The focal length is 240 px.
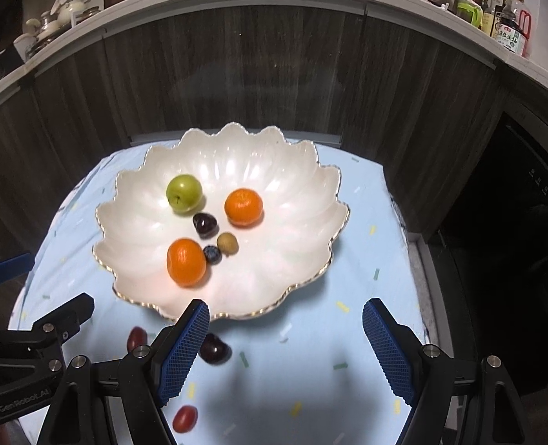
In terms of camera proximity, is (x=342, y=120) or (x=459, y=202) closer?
(x=342, y=120)

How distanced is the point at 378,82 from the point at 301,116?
0.654 feet

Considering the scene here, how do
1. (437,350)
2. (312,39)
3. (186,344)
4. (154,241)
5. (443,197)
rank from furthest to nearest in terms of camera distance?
(443,197) → (312,39) → (154,241) → (186,344) → (437,350)

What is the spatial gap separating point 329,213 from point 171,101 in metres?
0.496

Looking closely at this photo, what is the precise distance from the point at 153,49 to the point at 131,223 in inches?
16.75

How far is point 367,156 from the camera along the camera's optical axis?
0.588m

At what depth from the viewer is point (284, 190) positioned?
1.058 feet

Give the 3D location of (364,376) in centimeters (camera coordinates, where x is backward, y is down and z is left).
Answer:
(-18.1, 14.3, -8.3)

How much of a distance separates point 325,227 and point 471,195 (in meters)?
0.579

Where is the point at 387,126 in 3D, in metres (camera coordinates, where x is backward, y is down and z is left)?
(-0.513, -0.239, -0.274)

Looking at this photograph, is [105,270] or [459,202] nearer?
[105,270]

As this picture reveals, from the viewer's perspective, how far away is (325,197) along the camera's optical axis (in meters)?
0.270

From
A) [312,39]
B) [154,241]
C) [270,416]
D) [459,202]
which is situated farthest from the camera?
[459,202]

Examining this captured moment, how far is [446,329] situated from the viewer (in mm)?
563

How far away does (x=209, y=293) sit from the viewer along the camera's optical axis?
0.236 metres

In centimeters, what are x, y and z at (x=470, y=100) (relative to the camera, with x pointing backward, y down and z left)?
(-39.6, -31.6, -47.9)

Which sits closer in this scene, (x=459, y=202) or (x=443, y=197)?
(x=459, y=202)

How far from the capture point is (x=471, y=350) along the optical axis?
422 mm

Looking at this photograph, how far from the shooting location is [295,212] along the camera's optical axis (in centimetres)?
30.1

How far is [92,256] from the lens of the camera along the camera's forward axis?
262 mm

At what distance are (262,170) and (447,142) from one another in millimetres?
528

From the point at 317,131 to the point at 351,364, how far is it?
509 mm

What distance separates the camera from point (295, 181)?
0.314 m
